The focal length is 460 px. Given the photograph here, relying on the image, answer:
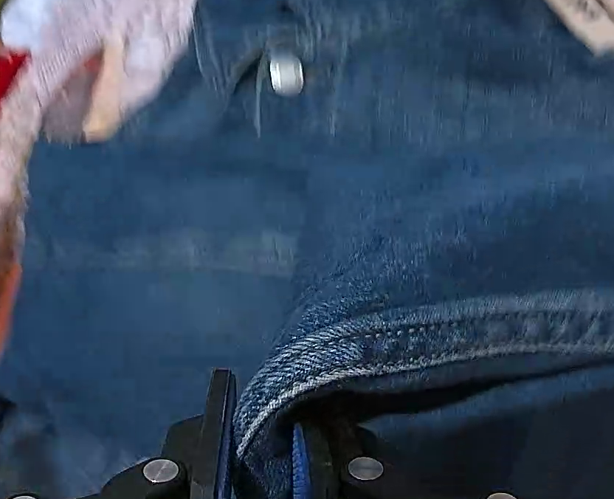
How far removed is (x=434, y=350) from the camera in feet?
0.30

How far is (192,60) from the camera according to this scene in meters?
0.27

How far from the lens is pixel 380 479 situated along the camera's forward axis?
75mm

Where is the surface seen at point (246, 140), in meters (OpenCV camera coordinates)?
(-0.030, -0.056, 0.229)

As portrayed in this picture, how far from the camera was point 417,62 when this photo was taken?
7.91 inches

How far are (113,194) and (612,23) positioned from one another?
33.0 cm

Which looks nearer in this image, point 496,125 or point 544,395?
point 544,395

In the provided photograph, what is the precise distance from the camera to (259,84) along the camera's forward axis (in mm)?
228

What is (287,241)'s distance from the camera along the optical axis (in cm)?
19.8

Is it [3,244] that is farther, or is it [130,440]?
[3,244]

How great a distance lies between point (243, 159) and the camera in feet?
0.74

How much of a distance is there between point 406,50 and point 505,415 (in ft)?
0.55

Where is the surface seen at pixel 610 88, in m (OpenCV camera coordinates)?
(0.144, -0.075, 0.168)

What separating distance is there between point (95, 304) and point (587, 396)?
9.60 inches

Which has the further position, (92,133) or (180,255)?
(92,133)

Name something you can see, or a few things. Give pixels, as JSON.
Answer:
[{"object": "denim jacket", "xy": [401, 177]}]

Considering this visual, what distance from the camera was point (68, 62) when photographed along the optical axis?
43.8cm

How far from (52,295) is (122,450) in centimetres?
14.3
